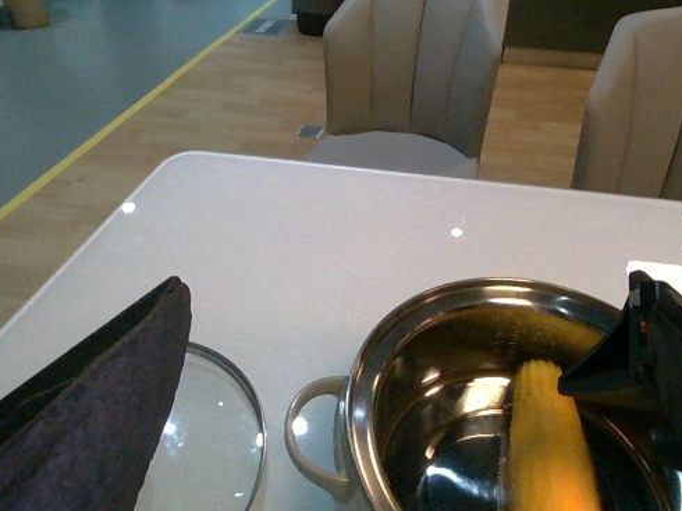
[request] Using the camera on my hand, how far up or down is the corn at [549, 443] from where I point?
[reply] Down: 25.6 cm
[request] To get my fingers lined up with the corn at [549, 443], which way and how far do I move sideways?
[reply] Right: 11.0 cm
[request] how far till the fingertips are even with the corn at [549, 443]
[reply] Roughly 14.9 cm
